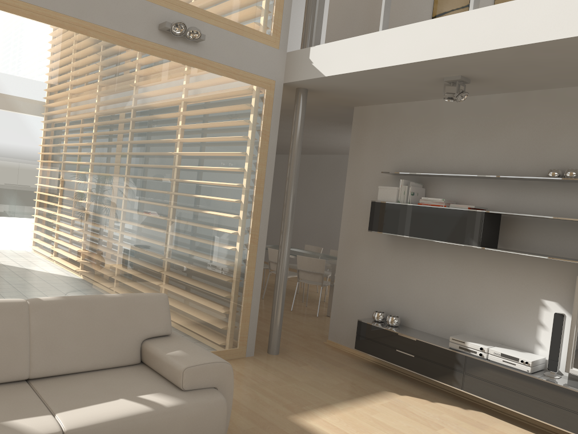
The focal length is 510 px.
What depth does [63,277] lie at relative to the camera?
376 cm

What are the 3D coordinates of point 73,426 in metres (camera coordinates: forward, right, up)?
(2.36, -1.00, -0.98)

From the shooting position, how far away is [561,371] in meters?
3.92

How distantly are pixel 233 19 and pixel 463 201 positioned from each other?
2.65 metres

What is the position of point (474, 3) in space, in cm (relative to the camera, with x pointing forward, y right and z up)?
(352, 129, 149)

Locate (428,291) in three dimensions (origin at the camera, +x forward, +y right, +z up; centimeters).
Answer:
(484, 134, -72)

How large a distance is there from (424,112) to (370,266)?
5.48 feet

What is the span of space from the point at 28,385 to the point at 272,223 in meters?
9.97

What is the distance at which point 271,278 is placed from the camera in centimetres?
1016

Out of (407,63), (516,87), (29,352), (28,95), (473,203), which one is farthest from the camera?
(473,203)

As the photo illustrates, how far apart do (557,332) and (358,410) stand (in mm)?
1622

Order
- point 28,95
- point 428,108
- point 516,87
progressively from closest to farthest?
point 28,95, point 516,87, point 428,108

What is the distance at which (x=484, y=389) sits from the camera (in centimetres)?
406

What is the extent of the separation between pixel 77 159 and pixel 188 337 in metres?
1.81

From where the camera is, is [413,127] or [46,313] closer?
[46,313]

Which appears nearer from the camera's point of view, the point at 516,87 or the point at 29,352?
the point at 29,352

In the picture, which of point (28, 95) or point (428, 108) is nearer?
point (28, 95)

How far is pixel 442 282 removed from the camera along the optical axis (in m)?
4.74

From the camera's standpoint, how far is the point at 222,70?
449 cm

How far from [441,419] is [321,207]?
7.67 m

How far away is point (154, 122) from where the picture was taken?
162 inches

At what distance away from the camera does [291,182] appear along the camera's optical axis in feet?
16.7

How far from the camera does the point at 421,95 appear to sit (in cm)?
483
